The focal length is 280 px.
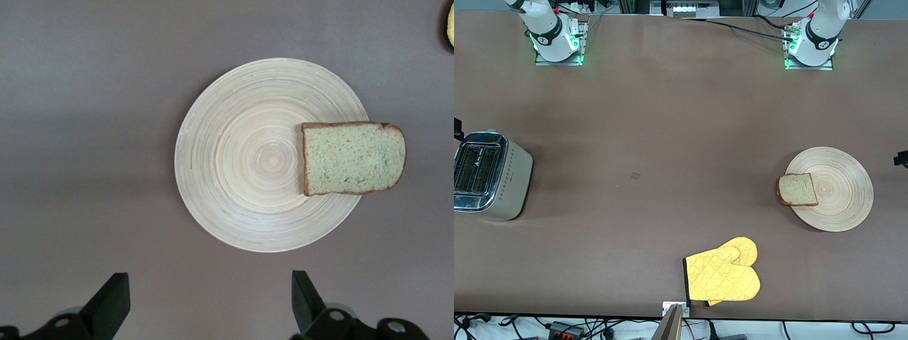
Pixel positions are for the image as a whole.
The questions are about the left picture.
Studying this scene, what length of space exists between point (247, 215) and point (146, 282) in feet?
0.734

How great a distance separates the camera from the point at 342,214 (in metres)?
0.447

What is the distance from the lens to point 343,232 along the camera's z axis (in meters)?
0.499

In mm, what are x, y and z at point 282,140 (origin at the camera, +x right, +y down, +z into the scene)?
(84, -52, 430)

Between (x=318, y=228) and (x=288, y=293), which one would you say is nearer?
(x=318, y=228)

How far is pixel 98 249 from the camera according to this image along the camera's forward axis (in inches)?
18.41

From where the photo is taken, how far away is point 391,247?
514mm

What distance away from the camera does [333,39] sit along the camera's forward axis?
0.402 m

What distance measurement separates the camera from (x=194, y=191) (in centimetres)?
42.1

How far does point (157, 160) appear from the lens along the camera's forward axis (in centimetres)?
43.5

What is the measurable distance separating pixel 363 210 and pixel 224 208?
0.253 meters

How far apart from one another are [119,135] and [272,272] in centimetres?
35.9

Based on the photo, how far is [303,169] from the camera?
43.2 centimetres

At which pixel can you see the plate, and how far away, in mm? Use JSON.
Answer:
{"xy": [241, 163], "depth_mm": 435}

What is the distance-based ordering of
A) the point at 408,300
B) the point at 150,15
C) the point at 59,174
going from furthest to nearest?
the point at 408,300, the point at 59,174, the point at 150,15

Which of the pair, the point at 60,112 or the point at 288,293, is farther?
the point at 288,293

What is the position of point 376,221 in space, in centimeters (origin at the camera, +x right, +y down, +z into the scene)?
(26.7, 8.8, 49.7)

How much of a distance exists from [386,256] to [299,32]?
0.430 meters
